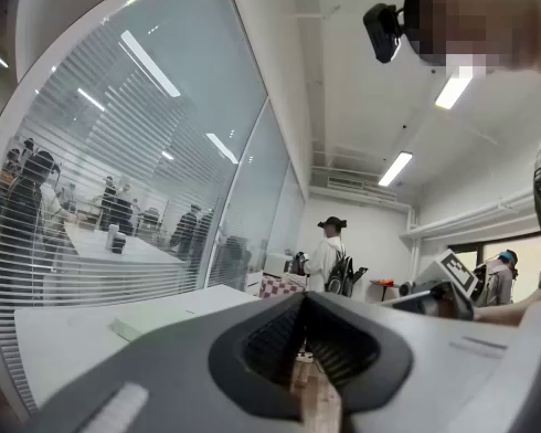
Question: From the camera's viewpoint, is the spot at column 437, row 140 closer in than the spot at column 426, row 80?
Answer: no

Question: Estimate the camera's range to the spot at column 245, row 231. In centimetres, please. Answer in a sentence.
Answer: It's about 145.0 cm away.

Question: The spot at column 276, row 238: less than 420 cm from camera?
Answer: yes

Question: So how far away from us is the spot at column 221, row 88 in this picture? In centimetres, please. Answer in a sentence.
Answer: I'd say 80.7 cm.

Question: distance from camera to the spot at column 222, row 106? In centimetres, please. Tell me briefly.
Answer: Close to 86.8 cm.

Question: distance the spot at column 245, row 231 and the spot at column 186, row 238
In centimetres, please. Tell me briefly.
Answer: About 62.4 cm, straight-line.

Question: What's the spatial distance between the spot at column 426, row 80 and the spot at column 222, row 106? In centimetres, please. Tell me briefly.
Answer: Estimated: 221.1 cm.

Question: Range to the spot at column 186, row 238? In centimetres, please. Answer in a sentence.
Answer: It's about 87.4 cm away.

